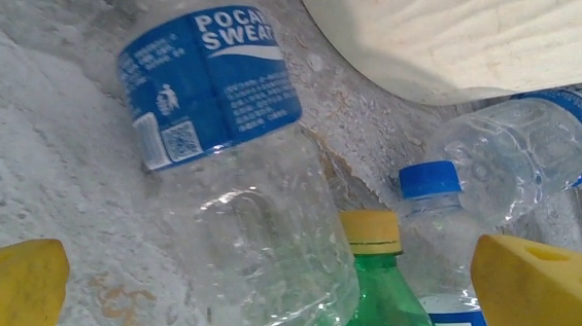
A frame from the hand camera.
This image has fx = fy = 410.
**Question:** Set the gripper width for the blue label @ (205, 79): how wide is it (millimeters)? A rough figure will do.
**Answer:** 58

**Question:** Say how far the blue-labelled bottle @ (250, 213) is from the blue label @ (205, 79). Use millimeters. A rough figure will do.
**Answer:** 46

